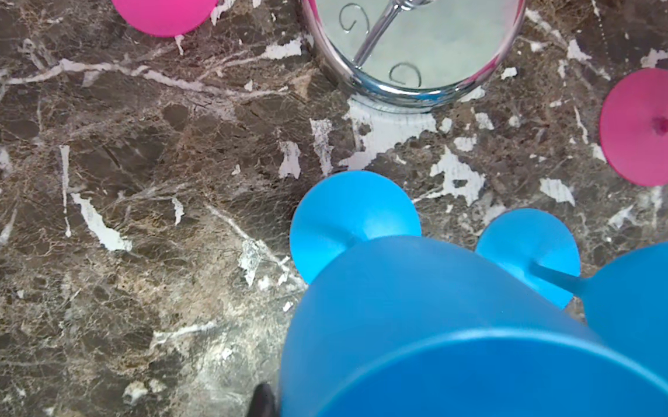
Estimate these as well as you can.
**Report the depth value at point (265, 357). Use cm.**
From the viewpoint of this photo, point (265, 357) is 26.5 cm away.

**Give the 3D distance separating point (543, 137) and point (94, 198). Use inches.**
In the real scene, point (543, 137) and point (94, 198) are separated by 11.9 in, point to point.

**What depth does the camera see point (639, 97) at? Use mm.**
Along the camera's viewing axis, point (639, 97) is 297 mm out.

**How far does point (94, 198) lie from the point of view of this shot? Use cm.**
Seen from the camera, point (94, 198) lies at a depth of 23.5 cm.

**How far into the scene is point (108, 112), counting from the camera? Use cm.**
In this image, the depth of point (108, 112) is roughly 23.2 cm.

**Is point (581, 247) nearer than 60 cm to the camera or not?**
Yes

